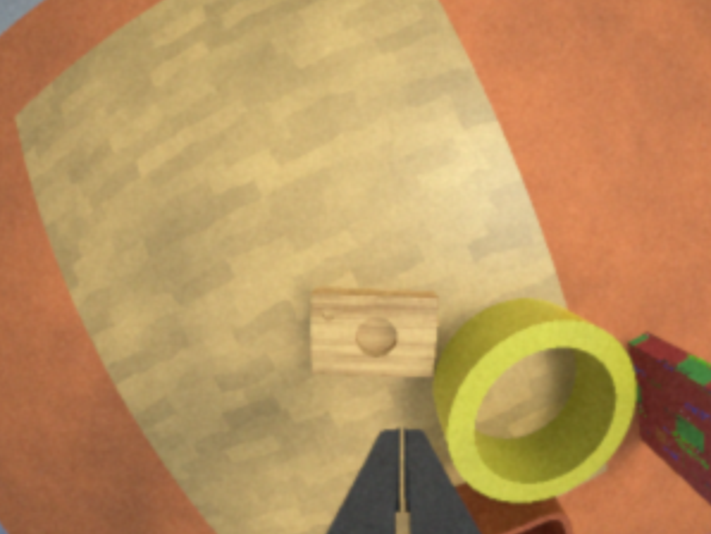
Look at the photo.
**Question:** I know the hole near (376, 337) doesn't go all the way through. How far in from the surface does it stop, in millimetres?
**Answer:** 9

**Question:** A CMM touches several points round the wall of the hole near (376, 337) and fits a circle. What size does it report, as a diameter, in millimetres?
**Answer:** 21

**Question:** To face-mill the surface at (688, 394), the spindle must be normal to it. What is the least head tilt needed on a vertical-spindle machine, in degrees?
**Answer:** 90

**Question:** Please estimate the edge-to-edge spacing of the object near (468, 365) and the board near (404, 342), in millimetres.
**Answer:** 5

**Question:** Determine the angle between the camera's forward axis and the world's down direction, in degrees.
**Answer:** 8

